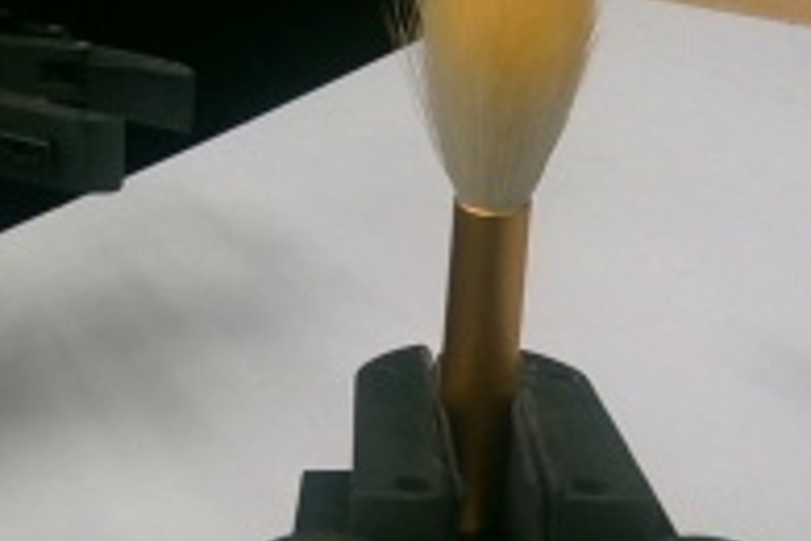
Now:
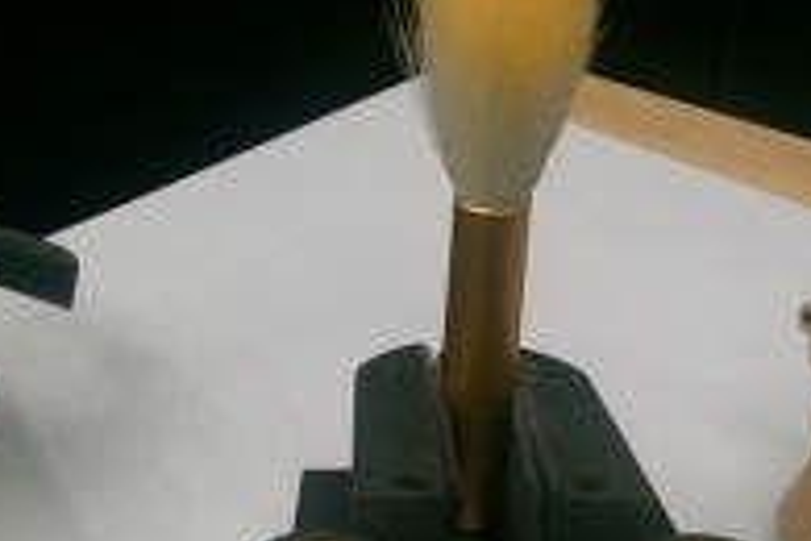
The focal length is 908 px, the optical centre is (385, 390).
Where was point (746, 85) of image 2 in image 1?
out of view
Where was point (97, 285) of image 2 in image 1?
[222, 194]
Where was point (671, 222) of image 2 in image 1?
out of view
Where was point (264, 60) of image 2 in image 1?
[360, 10]
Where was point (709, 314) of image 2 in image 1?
out of view
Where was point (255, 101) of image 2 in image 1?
[353, 53]
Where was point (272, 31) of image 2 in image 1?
out of view
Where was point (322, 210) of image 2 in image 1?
hidden
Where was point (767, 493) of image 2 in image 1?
out of view
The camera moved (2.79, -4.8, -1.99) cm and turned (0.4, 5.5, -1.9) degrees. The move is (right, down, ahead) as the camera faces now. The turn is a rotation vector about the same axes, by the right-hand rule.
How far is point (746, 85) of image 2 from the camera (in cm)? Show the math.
Match in image 1: out of view, so can't triangulate
Depth ≈ 149.8 cm
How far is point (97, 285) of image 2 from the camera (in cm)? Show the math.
Match in image 1: (222, 194)
Lens distortion: small
Without the rotation = (222, 194) rotated by (-0.4, -5.5, 1.9) degrees = (137, 190)
Parallax in y = 190 − 285 = -95 px
Pixels from centre = 190 − 390 = -200 px
Depth = (focal length × move down − pixels from centre × move ahead) / parallax = (908 × (-4.8) − (-200) × (-1.99)) / (-95) = (-4358.4 − 398) / (-95) = -4756.4 / (-95) = 50.1 cm
